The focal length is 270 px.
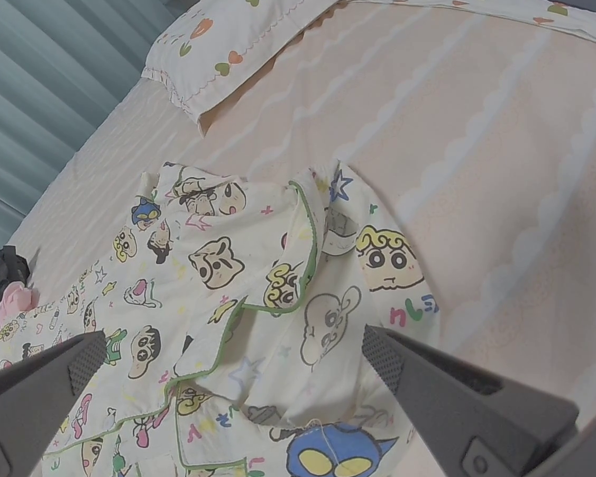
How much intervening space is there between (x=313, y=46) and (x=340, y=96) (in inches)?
5.68

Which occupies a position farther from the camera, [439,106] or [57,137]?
[57,137]

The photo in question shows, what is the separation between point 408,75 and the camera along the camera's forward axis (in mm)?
236

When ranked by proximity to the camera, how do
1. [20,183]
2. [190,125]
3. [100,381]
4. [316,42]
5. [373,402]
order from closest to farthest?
[373,402] → [100,381] → [316,42] → [190,125] → [20,183]

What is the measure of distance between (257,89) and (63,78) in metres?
1.330

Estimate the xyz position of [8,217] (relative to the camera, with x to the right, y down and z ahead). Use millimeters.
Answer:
(-1707, -62, 1051)

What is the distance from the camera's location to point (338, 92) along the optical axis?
0.271 m

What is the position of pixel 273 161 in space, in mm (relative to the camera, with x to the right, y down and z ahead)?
(-23, -77, 269)

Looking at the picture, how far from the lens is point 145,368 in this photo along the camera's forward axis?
0.204 m

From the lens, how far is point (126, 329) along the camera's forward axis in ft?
0.775

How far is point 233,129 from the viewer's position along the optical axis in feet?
1.083

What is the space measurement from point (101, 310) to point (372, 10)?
54.4 centimetres

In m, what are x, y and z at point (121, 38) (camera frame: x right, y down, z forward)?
(-0.840, -1.003, 0.949)

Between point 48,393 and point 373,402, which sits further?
point 373,402

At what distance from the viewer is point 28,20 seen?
23.51 inches

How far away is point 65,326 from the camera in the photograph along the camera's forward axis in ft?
0.974

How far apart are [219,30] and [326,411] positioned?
462 mm

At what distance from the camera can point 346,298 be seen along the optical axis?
0.161m

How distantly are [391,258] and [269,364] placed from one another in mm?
94

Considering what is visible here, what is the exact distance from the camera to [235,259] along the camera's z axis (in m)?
0.198

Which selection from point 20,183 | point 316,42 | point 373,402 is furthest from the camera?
point 20,183

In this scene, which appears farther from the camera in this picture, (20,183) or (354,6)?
(20,183)

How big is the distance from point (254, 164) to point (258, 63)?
0.634 feet
